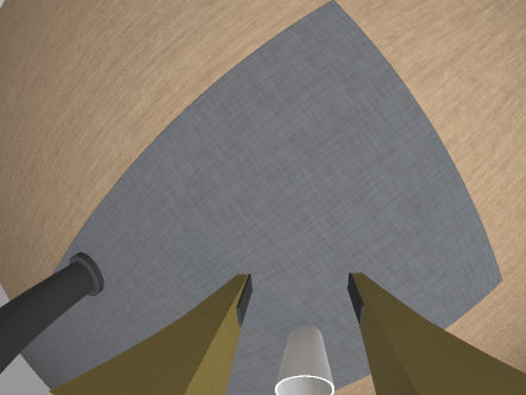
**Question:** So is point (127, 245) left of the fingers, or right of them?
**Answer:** left

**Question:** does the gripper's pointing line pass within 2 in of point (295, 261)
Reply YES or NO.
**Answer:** NO

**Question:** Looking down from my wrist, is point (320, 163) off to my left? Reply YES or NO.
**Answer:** NO

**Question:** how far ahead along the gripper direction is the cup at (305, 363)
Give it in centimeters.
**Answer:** 11.8

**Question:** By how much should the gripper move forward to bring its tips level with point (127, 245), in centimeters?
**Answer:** 21.4

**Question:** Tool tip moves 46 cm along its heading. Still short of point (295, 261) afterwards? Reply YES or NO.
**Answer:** NO

